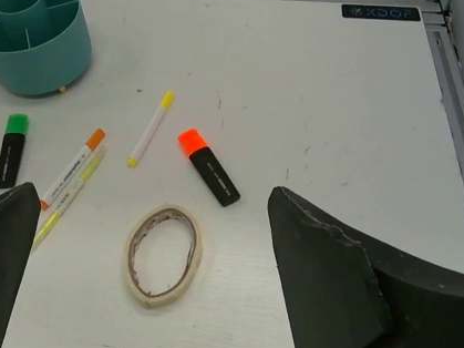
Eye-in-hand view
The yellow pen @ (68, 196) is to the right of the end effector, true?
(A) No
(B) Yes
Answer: A
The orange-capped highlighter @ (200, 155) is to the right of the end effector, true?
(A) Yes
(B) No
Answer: A
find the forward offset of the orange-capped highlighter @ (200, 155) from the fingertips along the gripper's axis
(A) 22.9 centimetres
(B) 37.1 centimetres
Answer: A
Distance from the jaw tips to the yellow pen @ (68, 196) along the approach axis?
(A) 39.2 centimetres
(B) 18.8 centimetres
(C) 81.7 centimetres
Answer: B
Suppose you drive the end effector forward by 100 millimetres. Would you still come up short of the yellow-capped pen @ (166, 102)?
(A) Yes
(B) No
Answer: A
